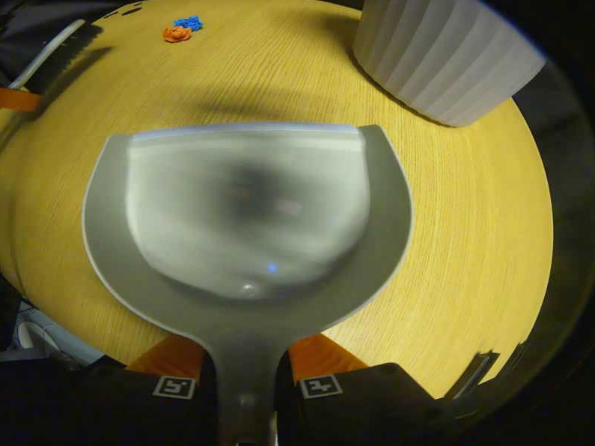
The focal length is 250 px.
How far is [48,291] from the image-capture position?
116 millimetres

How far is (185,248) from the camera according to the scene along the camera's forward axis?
0.478 feet

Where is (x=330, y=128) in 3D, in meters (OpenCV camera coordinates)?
(0.028, -0.080, 0.169)

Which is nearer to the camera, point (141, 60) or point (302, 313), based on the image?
point (302, 313)

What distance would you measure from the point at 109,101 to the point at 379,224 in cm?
28.7

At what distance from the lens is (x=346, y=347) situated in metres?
0.151

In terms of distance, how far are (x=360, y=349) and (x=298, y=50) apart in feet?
1.107

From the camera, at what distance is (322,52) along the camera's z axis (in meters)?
0.216

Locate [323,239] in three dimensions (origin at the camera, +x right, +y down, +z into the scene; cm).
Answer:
(1.8, 1.3, 16.2)

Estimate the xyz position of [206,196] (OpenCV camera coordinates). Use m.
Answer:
(-0.061, -0.021, 0.153)

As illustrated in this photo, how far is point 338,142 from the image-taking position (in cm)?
17.2

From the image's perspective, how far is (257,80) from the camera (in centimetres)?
19.1

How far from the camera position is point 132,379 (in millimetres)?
55

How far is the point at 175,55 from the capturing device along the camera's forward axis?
18.7cm

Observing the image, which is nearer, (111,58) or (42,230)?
(42,230)

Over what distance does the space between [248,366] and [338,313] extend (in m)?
0.056

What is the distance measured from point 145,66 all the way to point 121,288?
0.890 feet

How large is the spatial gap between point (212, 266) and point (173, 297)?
0.035m

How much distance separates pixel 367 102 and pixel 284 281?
199 millimetres

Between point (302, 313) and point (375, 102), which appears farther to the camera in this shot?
point (375, 102)

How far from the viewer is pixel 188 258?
14.5 cm
